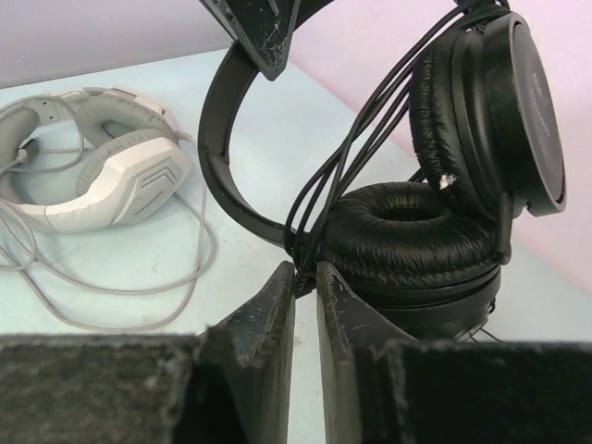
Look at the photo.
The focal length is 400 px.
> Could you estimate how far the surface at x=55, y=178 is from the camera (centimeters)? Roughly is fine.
46 cm
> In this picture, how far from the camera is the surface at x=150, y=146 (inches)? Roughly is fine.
16 in
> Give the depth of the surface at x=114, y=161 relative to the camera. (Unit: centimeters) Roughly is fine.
39 cm
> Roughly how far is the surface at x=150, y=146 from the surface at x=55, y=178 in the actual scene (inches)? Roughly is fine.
6 in
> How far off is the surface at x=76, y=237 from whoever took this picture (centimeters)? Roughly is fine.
42 cm
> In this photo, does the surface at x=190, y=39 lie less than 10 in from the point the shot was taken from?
no
